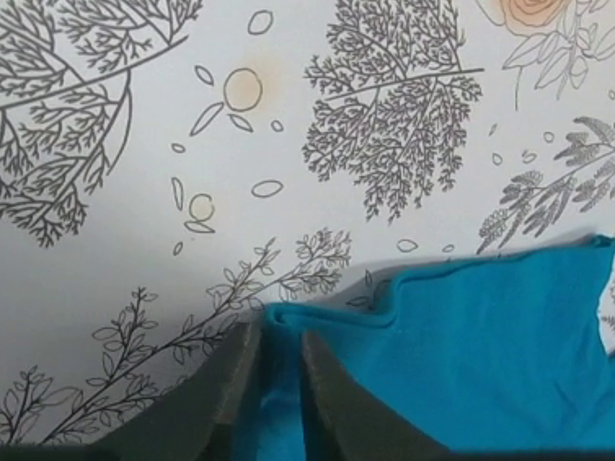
Give the depth of the spot at (x=216, y=452) relative to the camera.
7.6 centimetres
Distance of the spot at (x=524, y=403) from the lens?
23.6 centimetres
Roughly how far is the spot at (x=216, y=452) from the spot at (x=225, y=173) in the actual scene?
7.1 centimetres
